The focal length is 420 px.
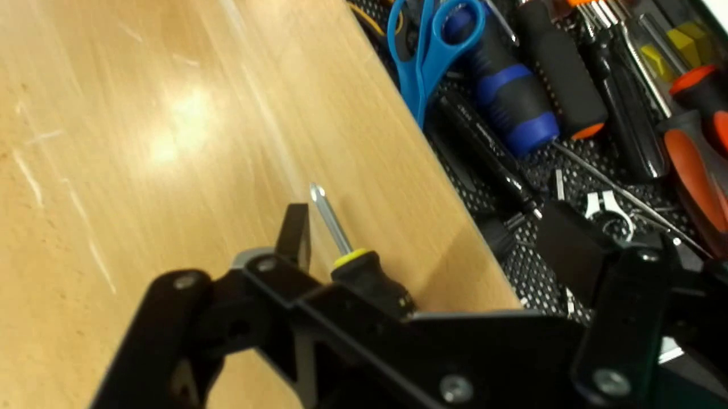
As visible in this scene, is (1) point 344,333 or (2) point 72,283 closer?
(1) point 344,333

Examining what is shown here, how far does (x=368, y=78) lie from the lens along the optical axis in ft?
0.714

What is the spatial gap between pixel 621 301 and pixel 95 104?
285mm

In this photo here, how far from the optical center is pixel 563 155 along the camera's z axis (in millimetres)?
304

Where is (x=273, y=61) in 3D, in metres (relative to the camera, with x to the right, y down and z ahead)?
(-0.051, -0.081, 0.234)

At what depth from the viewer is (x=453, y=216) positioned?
0.197 m

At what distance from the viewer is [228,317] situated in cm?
11.1

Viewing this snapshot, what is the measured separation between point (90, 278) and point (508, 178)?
0.268 meters

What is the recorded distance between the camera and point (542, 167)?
304 mm

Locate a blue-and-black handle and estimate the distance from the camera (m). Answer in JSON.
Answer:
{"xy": [505, 94], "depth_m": 0.290}

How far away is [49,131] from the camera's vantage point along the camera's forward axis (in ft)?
0.845

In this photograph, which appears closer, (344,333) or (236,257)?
(344,333)

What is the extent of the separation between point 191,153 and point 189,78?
46 mm

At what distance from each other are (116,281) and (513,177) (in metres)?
0.257

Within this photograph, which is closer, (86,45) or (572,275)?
(572,275)

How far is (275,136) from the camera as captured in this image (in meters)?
0.226

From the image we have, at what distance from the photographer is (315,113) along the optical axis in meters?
0.222

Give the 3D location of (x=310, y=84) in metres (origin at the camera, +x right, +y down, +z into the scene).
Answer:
(-0.030, -0.066, 0.226)
